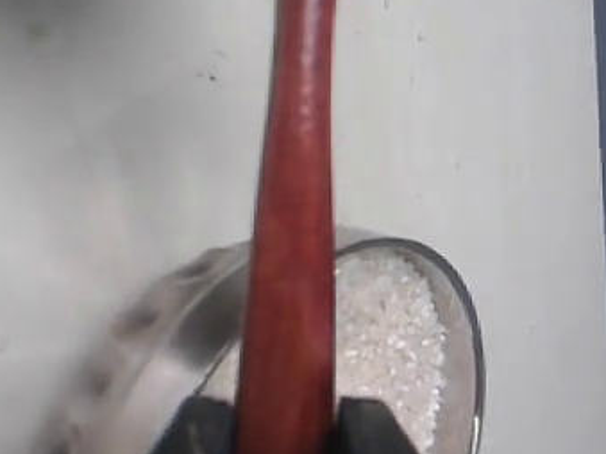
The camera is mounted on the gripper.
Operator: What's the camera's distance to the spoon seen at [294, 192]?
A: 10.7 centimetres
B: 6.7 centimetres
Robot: A
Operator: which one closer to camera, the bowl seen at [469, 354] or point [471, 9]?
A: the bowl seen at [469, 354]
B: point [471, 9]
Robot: A
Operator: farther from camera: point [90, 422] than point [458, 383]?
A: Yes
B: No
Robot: B
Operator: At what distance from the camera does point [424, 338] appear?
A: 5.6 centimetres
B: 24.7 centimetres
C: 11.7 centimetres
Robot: B
